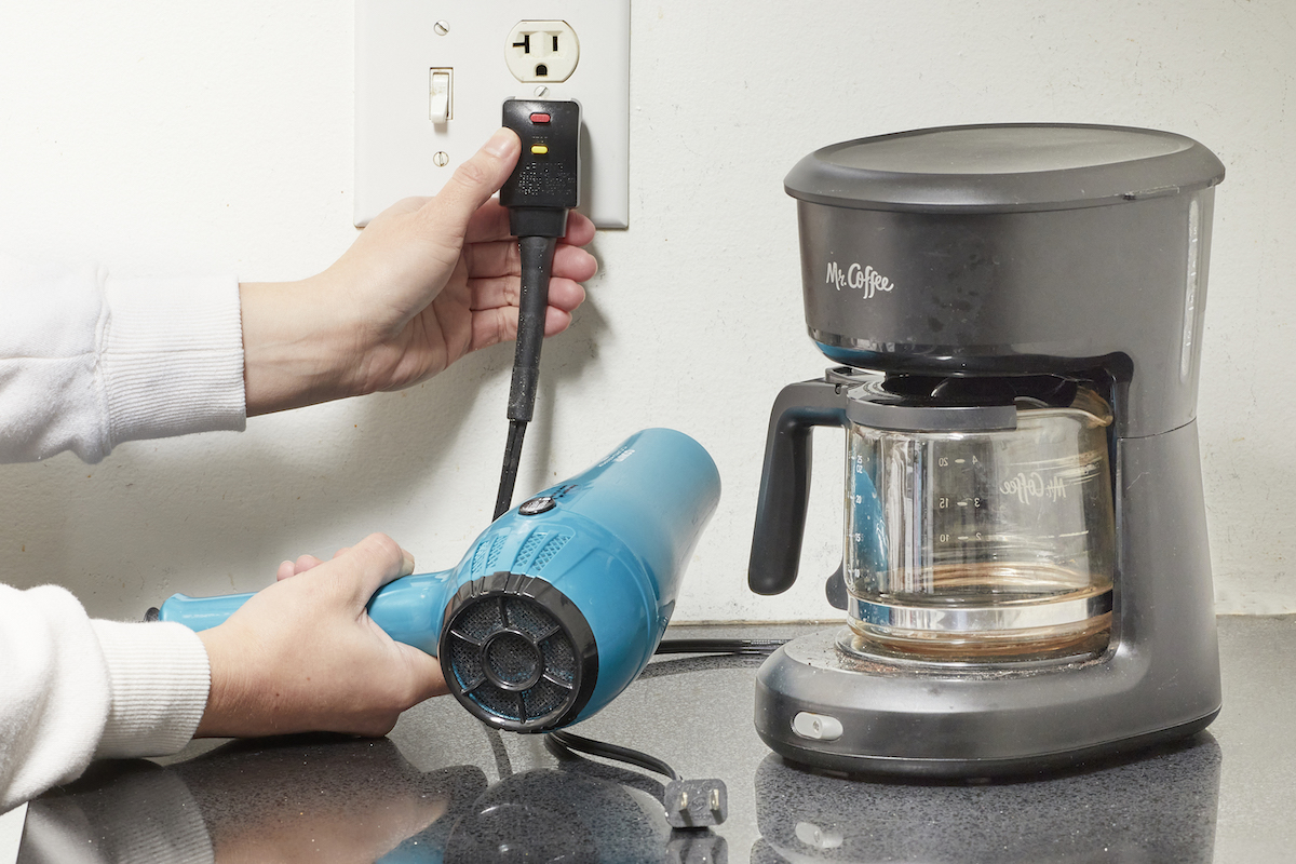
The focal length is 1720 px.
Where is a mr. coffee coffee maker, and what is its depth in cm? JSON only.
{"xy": [998, 450], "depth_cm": 82.2}
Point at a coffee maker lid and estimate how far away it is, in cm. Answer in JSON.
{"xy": [1002, 170], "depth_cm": 76.7}
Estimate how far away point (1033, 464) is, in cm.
82.3
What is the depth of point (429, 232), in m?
0.97
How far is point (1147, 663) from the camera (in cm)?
81.5
